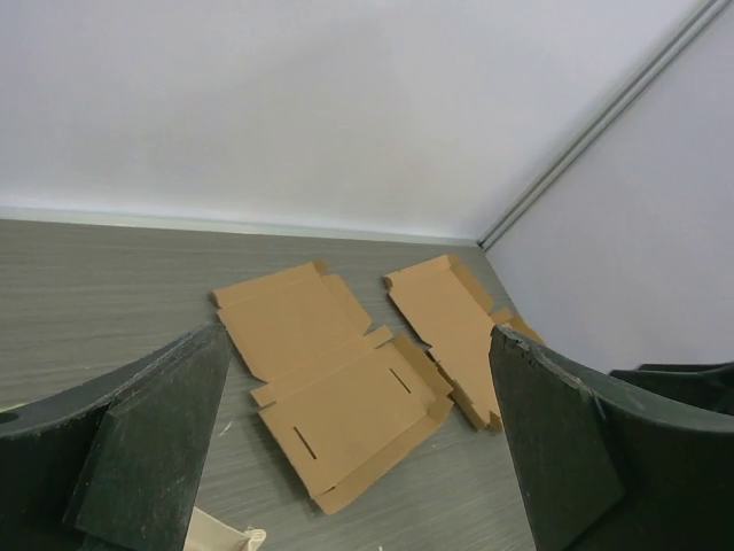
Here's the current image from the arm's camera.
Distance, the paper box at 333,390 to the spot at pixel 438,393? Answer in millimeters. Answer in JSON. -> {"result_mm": 190}
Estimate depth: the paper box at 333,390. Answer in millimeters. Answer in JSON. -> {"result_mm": 659}
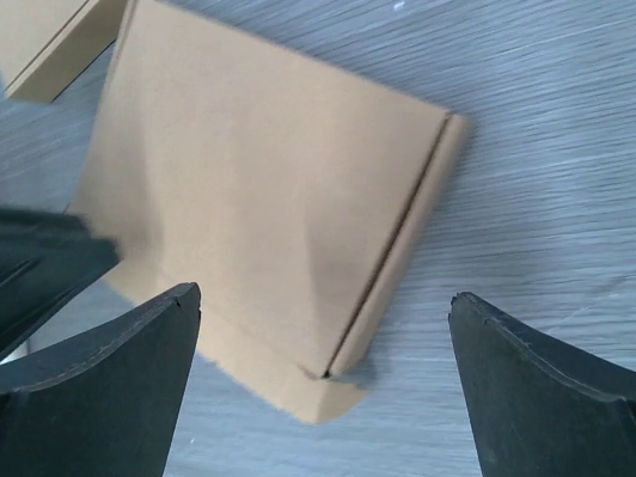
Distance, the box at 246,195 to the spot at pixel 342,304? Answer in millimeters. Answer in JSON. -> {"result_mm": 71}
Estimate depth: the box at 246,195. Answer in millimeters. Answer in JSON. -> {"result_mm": 230}
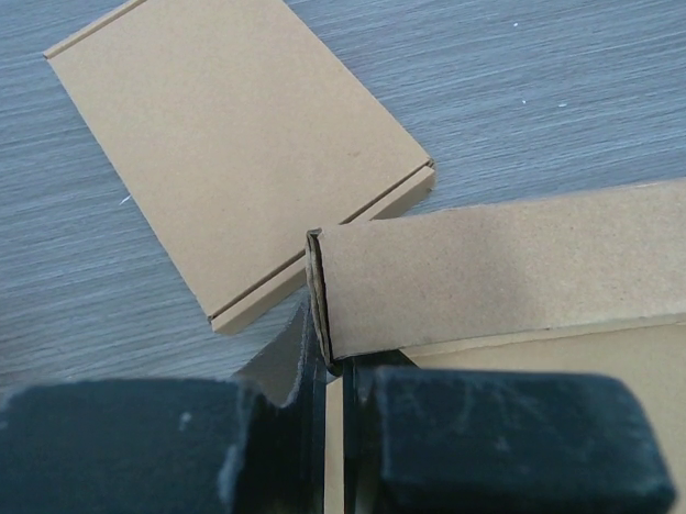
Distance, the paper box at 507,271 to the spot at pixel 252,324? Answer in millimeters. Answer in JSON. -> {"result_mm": 163}
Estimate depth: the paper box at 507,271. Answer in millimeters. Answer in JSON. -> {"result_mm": 87}
